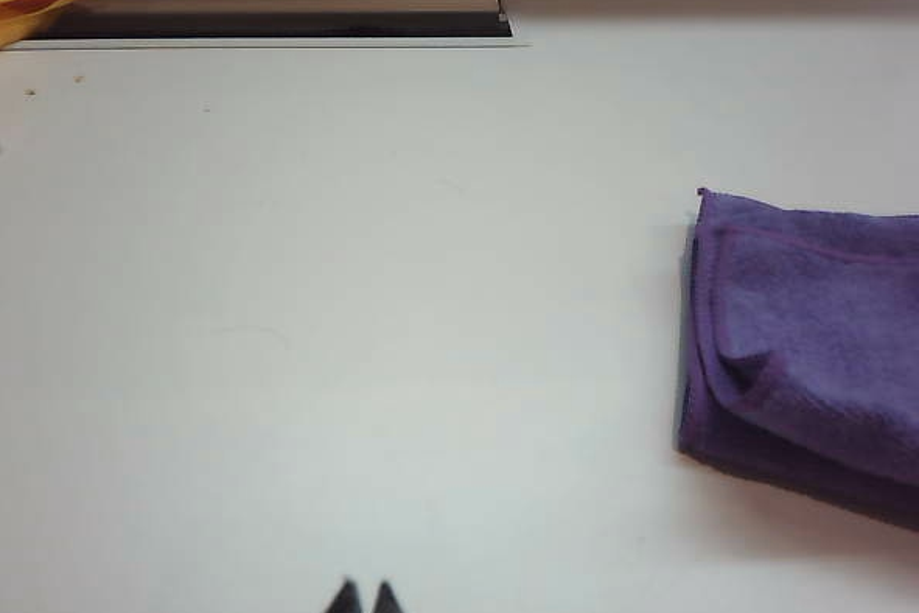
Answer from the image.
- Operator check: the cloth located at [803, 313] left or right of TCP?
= right
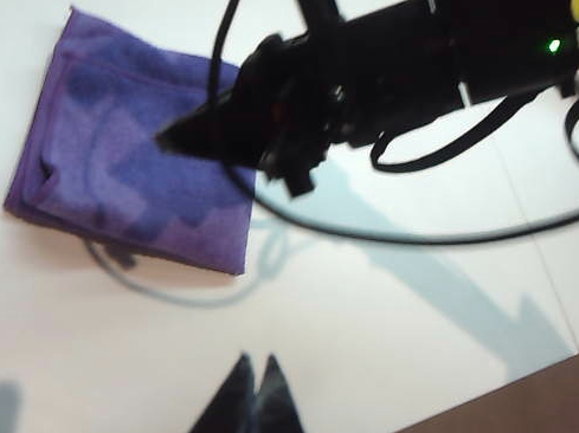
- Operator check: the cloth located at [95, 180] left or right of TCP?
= left
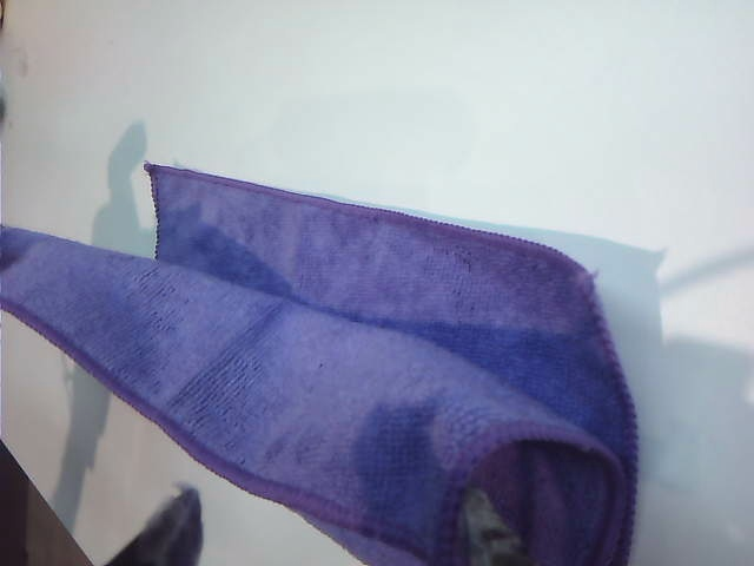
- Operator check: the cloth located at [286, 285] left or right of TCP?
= left
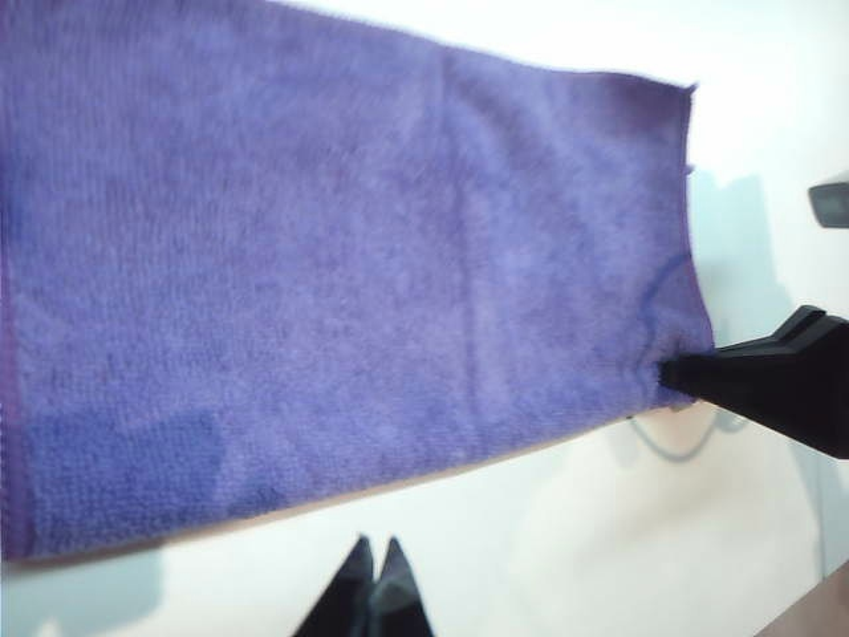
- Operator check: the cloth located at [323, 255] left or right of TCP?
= left
